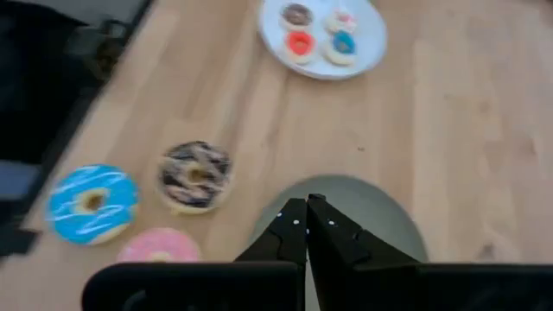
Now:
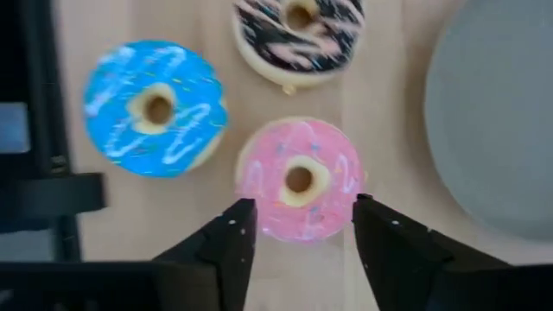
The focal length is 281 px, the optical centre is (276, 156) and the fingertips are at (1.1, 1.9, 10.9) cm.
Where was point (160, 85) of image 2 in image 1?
[101, 189]
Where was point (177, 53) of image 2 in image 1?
[120, 175]
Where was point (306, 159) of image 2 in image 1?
[162, 255]
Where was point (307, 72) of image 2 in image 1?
[185, 204]
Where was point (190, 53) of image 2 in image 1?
[128, 177]
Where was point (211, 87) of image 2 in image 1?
[129, 197]
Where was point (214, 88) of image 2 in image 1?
[131, 198]
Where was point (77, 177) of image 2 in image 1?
[23, 229]
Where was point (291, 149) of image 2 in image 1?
[156, 245]
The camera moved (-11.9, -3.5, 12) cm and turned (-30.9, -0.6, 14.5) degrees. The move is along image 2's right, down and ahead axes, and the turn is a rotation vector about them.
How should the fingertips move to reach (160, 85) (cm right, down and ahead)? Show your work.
Match in image 1: (101, 189)
Lens distortion: small
Without the rotation = (101, 189) rotated by (30.9, 0.6, -14.5) degrees = (92, 79)
Parallax in x = 92 − 160 = -68 px
Pixels from centre = 92 − 276 = -184 px
Depth = (focal length × move right − pixels from centre × move ahead) / parallax = (281 × (-11.9) − (-184) × 12) / (-68) = (-3343.9 − (-2208)) / (-68) = -1135.9 / (-68) = 16.7 cm
Right of the camera = (x − centre x) × depth / focal length = (160 − 276) × 16.7 / 281 = -6.9 cm
Down from the camera = (y − centre y) × depth / focal length = (85 − 156) × 16.7 / 281 = -4.2 cm
Offset = (right, down, depth) − fingertips = (-6.9, -4.2, 16.7) − (1.1, 1.9, 10.9) = (-8.0, -6.1, 5.8) cm
Would closing now pinch that exact spot? no
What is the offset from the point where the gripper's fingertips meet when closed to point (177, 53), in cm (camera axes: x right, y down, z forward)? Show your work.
Match in image 1: (120, 175)
Lens distortion: small
Without the rotation = (120, 175) rotated by (30.9, 0.6, -14.5) degrees = (102, 59)
Parallax in x = 102 − 177 = -75 px
Pixels from centre = 102 − 276 = -174 px
Depth = (focal length × move right − pixels from centre × move ahead) / parallax = (281 × (-11.9) − (-174) × 12) / (-75) = (-3343.9 − (-2088)) / (-75) = -1255.9 / (-75) = 16.7 cm
Right of the camera = (x − centre x) × depth / focal length = (177 − 276) × 16.7 / 281 = -5.9 cm
Down from the camera = (y − centre y) × depth / focal length = (53 − 156) × 16.7 / 281 = -6.1 cm
Offset = (right, down, depth) − fingertips = (-5.9, -6.1, 16.7) − (1.1, 1.9, 10.9) = (-7.0, -8.0, 5.8) cm
Would closing now pinch that exact spot? no
